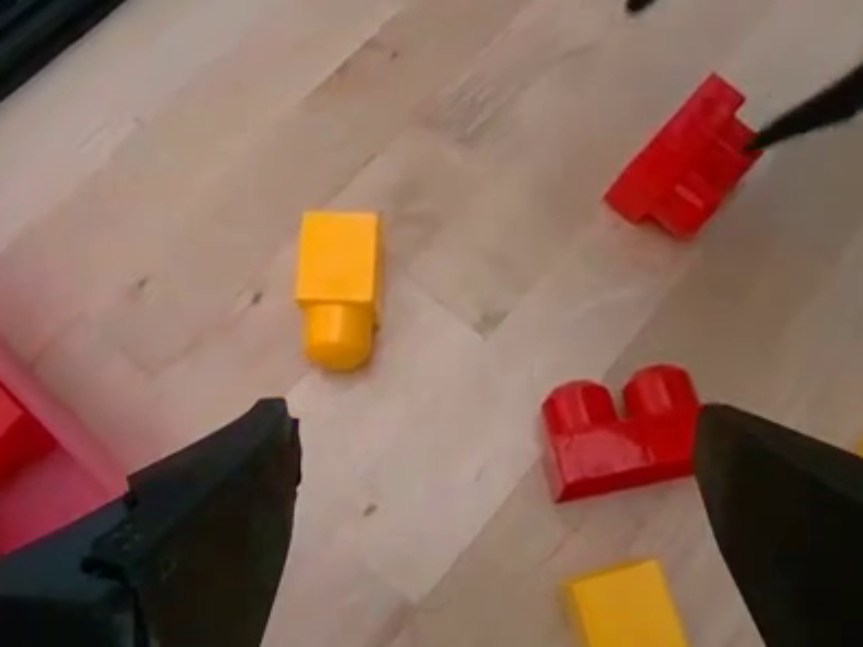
If you faced the camera, which of your ears, left or right, would be farther from the red block located at (672, 188)?

Right

After turning this image 90 degrees to the left, is the red block located at (672, 188) in the top or bottom half?

Top

